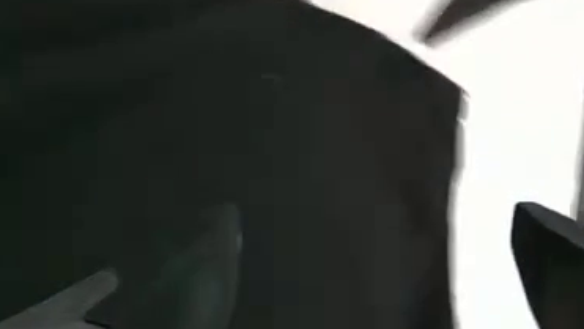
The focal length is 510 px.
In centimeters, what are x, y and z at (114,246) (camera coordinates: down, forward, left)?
(2.9, 19.0, 6.4)

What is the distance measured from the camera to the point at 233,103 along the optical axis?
0.235m

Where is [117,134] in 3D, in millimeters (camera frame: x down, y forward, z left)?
(-12, 202, 67)

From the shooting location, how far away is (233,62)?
24.1cm

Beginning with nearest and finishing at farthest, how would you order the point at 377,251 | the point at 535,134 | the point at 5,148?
the point at 5,148 < the point at 377,251 < the point at 535,134

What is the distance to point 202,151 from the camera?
8.64 inches

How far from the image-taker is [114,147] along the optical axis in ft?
0.656

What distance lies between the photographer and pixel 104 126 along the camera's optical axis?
0.200 meters

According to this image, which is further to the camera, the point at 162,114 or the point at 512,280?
the point at 512,280

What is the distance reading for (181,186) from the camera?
21.0cm

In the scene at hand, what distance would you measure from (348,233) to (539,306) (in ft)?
0.532

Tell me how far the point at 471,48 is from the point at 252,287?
0.256m

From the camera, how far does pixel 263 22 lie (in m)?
0.258

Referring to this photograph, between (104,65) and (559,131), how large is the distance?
0.358m

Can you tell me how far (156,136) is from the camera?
210mm

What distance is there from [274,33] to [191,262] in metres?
0.199

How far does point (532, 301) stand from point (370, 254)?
165 millimetres

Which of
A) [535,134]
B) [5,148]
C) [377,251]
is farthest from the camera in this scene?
[535,134]

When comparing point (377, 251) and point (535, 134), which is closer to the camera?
point (377, 251)

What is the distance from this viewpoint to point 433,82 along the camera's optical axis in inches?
12.88

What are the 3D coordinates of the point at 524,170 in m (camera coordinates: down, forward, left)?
(0.005, 0.361, -0.170)

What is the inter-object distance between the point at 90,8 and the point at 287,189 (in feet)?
0.370

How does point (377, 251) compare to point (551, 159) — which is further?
point (551, 159)
